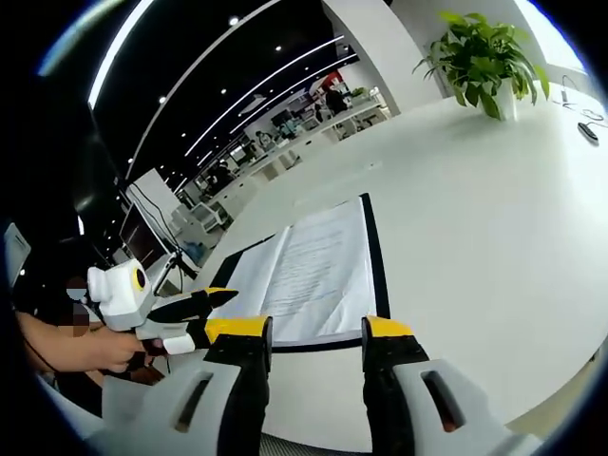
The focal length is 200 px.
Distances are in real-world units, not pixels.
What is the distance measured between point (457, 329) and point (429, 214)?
0.601 ft

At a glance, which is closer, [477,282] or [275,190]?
[477,282]

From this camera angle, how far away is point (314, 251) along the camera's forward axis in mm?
348

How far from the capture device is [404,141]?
54.6cm

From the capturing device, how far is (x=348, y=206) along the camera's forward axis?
0.409 m

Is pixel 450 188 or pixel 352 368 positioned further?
pixel 450 188

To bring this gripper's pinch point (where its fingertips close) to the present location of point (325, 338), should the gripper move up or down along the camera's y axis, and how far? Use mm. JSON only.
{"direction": "down", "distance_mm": 59}

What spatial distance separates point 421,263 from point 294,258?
0.726ft

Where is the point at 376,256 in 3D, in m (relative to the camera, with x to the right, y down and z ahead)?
(0.091, 0.033, 0.270)

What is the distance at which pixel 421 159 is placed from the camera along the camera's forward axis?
15.84 inches

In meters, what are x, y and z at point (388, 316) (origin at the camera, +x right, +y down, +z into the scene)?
(0.081, 0.090, 0.190)

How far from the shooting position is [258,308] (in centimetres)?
31.2

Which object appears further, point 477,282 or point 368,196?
point 368,196

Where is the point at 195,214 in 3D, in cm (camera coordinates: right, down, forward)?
(-203.3, -31.7, 306.5)

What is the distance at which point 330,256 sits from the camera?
315 millimetres

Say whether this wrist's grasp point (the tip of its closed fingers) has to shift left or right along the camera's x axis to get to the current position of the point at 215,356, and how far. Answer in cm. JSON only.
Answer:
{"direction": "left", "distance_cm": 4.2}

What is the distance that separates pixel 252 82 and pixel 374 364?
546.3cm

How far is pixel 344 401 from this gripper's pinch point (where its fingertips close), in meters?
0.105

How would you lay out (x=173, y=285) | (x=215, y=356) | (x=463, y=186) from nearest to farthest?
(x=215, y=356) → (x=463, y=186) → (x=173, y=285)

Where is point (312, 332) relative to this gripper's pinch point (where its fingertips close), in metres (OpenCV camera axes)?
(-0.004, 0.056, 0.091)

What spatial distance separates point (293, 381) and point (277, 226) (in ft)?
1.407

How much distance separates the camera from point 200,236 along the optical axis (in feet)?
10.775

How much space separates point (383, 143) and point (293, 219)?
1.364 feet

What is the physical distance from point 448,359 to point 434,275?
3.96 inches

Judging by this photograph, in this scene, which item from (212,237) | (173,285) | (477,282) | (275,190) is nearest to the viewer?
(477,282)

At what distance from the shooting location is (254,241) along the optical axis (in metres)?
0.579

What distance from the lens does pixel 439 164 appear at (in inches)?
13.53
